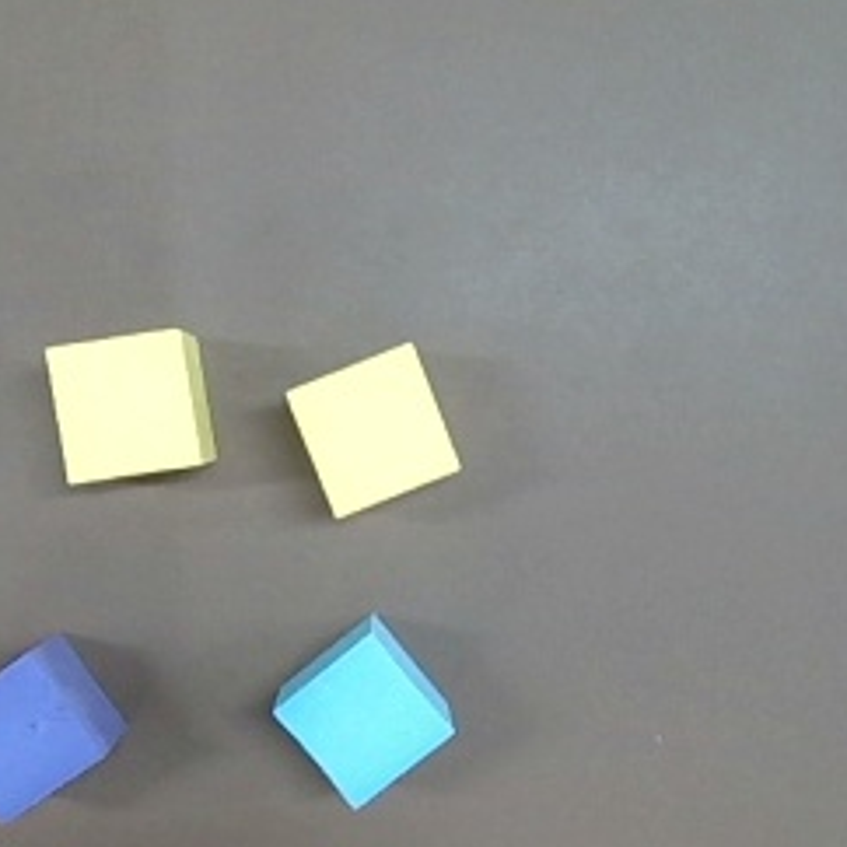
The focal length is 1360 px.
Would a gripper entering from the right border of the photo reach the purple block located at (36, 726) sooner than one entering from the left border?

no

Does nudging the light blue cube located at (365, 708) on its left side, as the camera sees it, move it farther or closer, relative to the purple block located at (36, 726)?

farther

